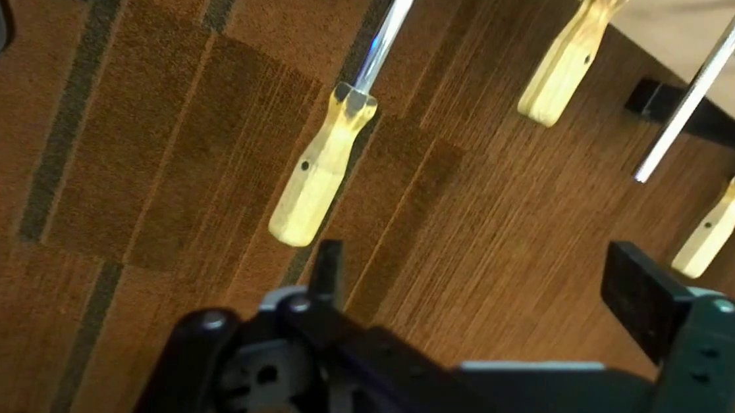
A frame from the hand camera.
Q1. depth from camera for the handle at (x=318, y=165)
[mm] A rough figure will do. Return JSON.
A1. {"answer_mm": 336}

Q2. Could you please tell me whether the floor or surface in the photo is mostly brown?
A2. Yes, it is.

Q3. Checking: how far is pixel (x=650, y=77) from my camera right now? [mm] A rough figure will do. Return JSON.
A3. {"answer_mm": 1407}

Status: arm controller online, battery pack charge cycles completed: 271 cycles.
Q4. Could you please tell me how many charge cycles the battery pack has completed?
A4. The battery pack has completed 271 cycles.

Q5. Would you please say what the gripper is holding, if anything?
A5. It doesn't appear to be holding anything.

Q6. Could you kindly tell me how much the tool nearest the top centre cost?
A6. Sorry, the photo can't show its price.

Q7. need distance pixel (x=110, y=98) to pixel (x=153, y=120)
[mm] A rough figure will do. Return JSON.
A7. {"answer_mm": 92}

